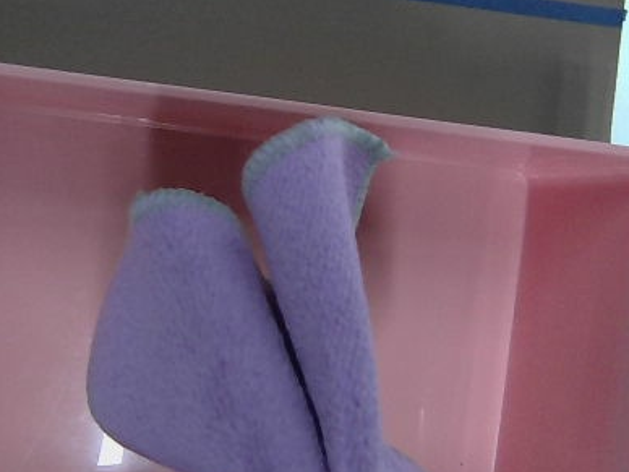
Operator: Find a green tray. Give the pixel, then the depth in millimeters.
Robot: I can't spot any green tray.
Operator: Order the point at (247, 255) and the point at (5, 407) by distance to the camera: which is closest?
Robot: It looks like the point at (247, 255) is nearer.
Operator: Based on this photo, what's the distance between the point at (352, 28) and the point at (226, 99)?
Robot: The distance is about 133mm.
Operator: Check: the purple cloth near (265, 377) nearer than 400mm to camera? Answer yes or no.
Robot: yes
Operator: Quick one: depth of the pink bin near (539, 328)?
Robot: Its depth is about 387mm.
